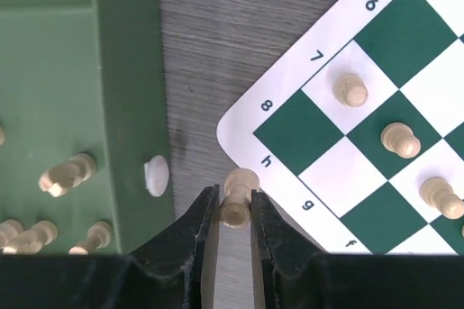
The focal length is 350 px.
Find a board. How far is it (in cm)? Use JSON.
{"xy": [431, 27], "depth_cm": 17.6}
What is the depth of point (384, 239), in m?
0.21
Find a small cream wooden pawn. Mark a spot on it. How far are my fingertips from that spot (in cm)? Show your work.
Where the fingertips would meet: pixel (234, 199), depth ~ 14.9 cm
Small cream wooden pawn: pixel (58, 180), depth ~ 19.2 cm
Ahead = object depth - fingertip depth = 19.2 - 14.9 = 4.3 cm
Right of the fingertips ~ -9.8 cm
Down from the fingertips ~ -0.5 cm
Total distance = sqrt(ahead**2 + right**2 + down**2) = sqrt(4.3**2 + (-9.8)**2 + (-0.5)**2) = 10.7 cm
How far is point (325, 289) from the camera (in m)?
0.03
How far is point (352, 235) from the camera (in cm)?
21.4
